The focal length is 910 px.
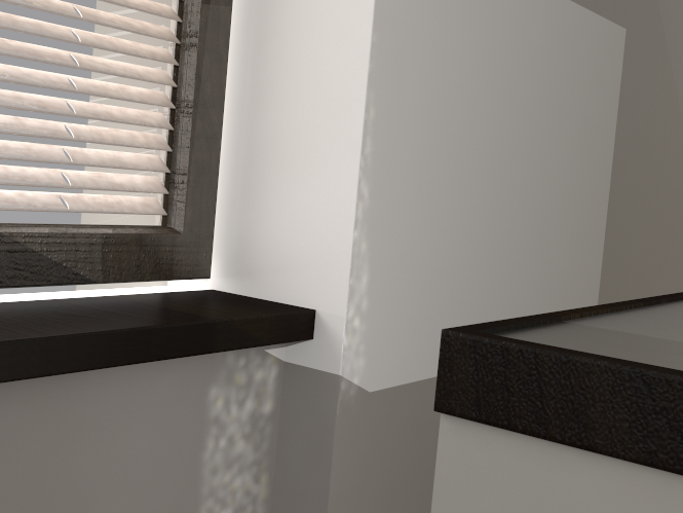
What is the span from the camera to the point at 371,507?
1550 millimetres

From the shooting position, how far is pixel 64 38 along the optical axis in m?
1.27

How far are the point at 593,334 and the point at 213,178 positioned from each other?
0.97m

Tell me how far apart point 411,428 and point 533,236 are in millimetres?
555

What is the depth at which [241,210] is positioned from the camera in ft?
5.05

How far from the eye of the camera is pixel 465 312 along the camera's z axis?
175 cm

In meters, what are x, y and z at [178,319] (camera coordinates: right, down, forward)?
(-0.22, 0.09, 1.23)

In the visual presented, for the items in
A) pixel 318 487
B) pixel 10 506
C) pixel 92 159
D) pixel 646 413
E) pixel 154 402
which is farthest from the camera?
pixel 318 487

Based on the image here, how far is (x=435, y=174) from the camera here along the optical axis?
159cm

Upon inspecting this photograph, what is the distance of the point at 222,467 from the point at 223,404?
0.33ft

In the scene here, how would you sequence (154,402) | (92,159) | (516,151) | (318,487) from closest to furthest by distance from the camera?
(154,402)
(92,159)
(318,487)
(516,151)

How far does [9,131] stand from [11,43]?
123 mm

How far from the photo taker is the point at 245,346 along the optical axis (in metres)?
1.32

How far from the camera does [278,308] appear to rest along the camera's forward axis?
1.42 meters

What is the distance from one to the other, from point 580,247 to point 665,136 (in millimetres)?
623

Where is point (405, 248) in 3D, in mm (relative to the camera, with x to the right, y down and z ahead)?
(106, -14, 1539)

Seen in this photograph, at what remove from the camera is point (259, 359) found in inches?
56.5

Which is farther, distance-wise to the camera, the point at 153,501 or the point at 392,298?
the point at 392,298

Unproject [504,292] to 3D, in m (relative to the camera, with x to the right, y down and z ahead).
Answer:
(0.33, 0.07, 1.88)

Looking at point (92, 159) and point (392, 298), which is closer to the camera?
point (92, 159)

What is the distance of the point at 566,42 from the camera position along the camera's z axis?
1982mm

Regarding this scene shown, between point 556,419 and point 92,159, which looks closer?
point 556,419

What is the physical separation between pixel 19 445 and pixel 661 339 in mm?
760
